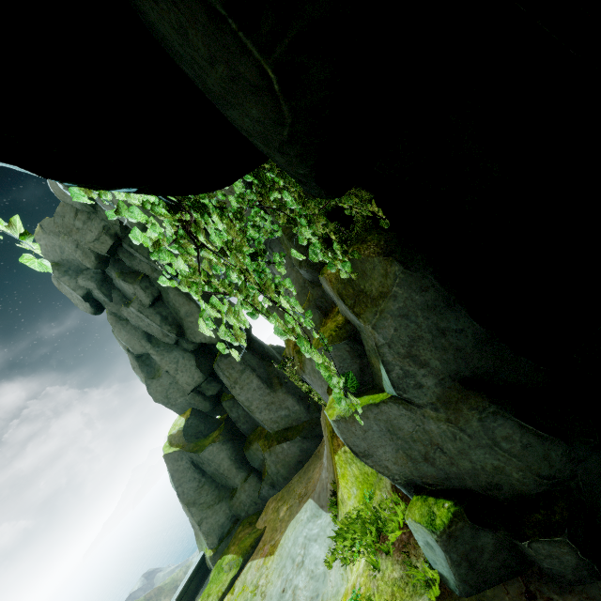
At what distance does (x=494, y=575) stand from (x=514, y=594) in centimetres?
25

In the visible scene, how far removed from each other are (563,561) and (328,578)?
6.23m

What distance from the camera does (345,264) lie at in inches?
171

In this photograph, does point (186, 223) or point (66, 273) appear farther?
point (66, 273)

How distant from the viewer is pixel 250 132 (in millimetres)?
1740

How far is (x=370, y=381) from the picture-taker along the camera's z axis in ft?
17.7

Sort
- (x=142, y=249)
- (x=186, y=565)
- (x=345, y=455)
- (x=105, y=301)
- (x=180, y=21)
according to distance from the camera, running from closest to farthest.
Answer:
(x=180, y=21)
(x=345, y=455)
(x=142, y=249)
(x=105, y=301)
(x=186, y=565)

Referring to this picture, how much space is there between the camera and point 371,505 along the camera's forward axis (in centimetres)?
651

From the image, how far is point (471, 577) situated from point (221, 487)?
48.6 feet

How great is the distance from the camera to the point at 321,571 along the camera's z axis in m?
8.27

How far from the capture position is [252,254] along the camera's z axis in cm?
374

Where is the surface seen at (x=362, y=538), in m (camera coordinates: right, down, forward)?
(1.21, 4.68, 5.90)

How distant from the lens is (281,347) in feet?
67.2

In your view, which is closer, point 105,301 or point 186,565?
point 105,301

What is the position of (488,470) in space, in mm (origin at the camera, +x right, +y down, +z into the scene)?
(2663, 2411, 4250)

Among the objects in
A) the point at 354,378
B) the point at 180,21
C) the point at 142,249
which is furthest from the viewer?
the point at 142,249

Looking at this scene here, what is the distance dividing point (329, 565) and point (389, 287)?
763cm

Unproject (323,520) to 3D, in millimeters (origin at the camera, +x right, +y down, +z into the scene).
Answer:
(743, 7111, 9703)

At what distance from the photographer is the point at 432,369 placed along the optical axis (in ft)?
14.3

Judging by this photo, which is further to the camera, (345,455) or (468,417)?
(345,455)

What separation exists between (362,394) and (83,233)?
1436 centimetres

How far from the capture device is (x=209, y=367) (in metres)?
16.9

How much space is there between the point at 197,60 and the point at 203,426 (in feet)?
62.2
